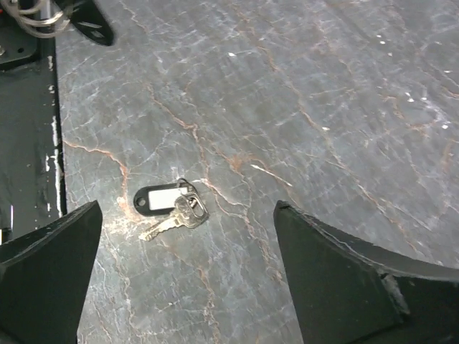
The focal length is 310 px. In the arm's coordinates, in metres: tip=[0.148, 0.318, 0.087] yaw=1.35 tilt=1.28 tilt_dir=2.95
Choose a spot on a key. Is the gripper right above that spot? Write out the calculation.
Key: at (188, 215)
Going straight down, the gripper lands at: (196, 238)
Offset right in the image ~ -0.006 m
Offset up in the image ~ 0.016 m
Image right, in the arm's axes = (cos(yaw), sin(yaw)) = (cos(1.35), sin(1.35)) = (0.219, 0.976)
Image up, in the arm's axes = (-sin(yaw), cos(yaw)) = (-0.976, 0.219)
Move = offset right * image right + offset up * image up = -0.006 * (0.219, 0.976) + 0.016 * (-0.976, 0.219) = (-0.017, -0.002) m
Target = tip + move = (0.148, 0.318) + (-0.017, -0.002) = (0.131, 0.316) m
Distance to move = sqrt((-0.017)**2 + (-0.002)**2) = 0.017 m
Lined up (within 0.02 m)? 0.017 < 0.02, so yes
